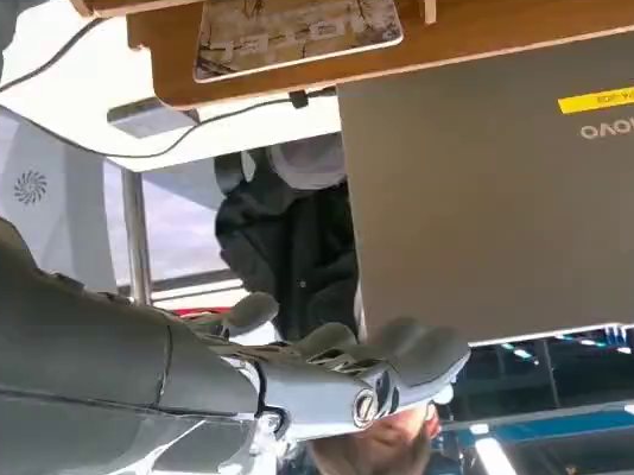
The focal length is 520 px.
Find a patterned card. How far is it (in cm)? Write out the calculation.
Pixel: (308, 21)
Endpoints: (200, 43), (395, 6)
Span in pixels = sqrt((395 - 200)^2 + (43 - 6)^2) = 198 px
True span ≈ 5.4 cm
Distance from the camera = focal length * true span / span in pixels = 520 * 5.4 / 198 = 14.2 cm
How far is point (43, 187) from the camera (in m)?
1.371
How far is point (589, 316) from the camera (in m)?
0.266
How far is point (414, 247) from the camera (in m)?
0.301
